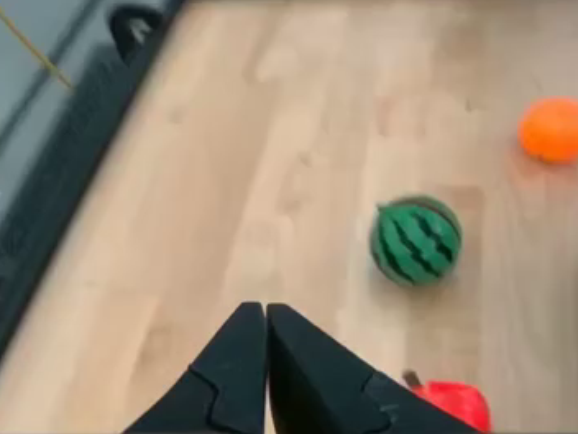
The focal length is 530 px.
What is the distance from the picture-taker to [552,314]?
1.226 feet

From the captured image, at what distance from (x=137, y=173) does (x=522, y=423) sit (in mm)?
368

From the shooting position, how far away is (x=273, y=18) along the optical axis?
2.028ft

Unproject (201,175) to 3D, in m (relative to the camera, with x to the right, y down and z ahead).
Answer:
(-0.082, -0.038, 0.488)

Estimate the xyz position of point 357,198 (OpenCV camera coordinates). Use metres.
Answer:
(0.054, -0.015, 0.452)

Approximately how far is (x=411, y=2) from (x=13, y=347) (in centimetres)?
52.5

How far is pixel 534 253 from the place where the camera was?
40.3 centimetres

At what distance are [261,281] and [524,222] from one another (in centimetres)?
20.1

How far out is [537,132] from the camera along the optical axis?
0.439 meters

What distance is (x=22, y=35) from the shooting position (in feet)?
7.127

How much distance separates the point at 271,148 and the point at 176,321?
0.611ft

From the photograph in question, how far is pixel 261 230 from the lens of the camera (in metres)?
0.441

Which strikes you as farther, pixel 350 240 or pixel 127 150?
pixel 127 150

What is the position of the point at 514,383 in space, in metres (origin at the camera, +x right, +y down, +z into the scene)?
(0.140, 0.105, 0.349)

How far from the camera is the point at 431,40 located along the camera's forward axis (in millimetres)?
560

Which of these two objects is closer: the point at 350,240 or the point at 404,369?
the point at 404,369

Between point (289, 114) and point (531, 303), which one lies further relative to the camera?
point (289, 114)

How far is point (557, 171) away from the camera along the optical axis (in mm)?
445

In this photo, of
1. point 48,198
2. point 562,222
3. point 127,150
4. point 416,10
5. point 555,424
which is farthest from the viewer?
point 416,10

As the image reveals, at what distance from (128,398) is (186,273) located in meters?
0.108

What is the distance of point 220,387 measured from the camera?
6.8cm

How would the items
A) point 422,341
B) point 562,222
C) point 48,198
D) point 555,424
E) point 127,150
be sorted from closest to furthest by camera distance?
point 555,424 → point 422,341 → point 562,222 → point 48,198 → point 127,150

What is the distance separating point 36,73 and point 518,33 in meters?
1.882
